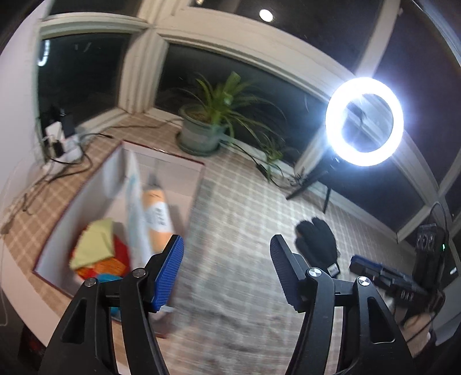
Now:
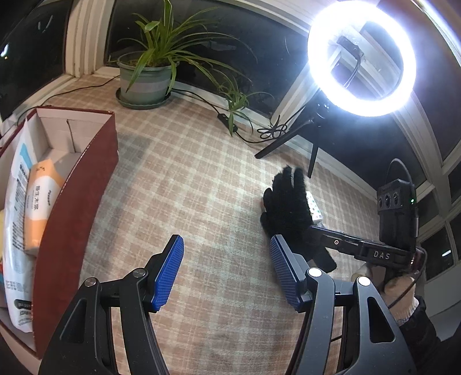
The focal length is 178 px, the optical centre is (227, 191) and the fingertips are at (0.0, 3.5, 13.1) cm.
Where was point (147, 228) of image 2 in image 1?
[224, 246]
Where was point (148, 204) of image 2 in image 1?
[222, 230]
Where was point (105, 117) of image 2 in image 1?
[197, 165]
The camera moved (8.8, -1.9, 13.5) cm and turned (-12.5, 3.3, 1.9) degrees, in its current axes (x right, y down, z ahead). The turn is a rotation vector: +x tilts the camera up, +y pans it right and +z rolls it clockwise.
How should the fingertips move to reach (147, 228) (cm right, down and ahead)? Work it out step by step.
In image 1: (224, 246)
Lens distortion: too large to triangulate
Depth ≈ 22.8 cm
Right of the camera ≈ -11.3 cm
Down from the camera ≈ 5.1 cm
Offset = (right, down, depth) - fingertips = (-11.3, 5.1, 22.8) - (0.0, 3.5, 13.1) = (-11.3, 1.6, 9.7) cm
Between the fingers? no
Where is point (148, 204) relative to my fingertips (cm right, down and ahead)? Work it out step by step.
In image 1: (222, 230)
Lens distortion: too large to triangulate
Depth ≈ 24.8 cm
Right of the camera ≈ -11.9 cm
Down from the camera ≈ 1.9 cm
Offset = (right, down, depth) - fingertips = (-11.9, 1.9, 24.8) - (0.0, 3.5, 13.1) = (-11.9, -1.6, 11.7) cm
Between the fingers? no
